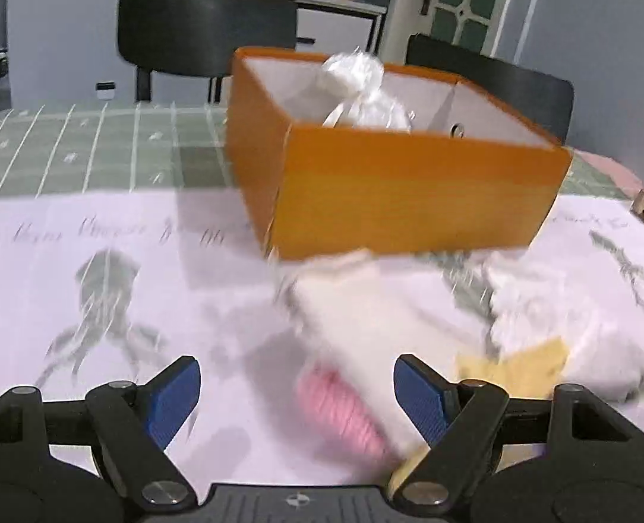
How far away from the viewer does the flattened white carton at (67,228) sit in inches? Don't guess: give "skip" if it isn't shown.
skip

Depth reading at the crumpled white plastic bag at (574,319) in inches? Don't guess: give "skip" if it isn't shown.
12.4in

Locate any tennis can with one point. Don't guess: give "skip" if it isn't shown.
skip

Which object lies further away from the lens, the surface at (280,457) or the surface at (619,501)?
the surface at (280,457)

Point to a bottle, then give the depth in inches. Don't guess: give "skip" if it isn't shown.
skip

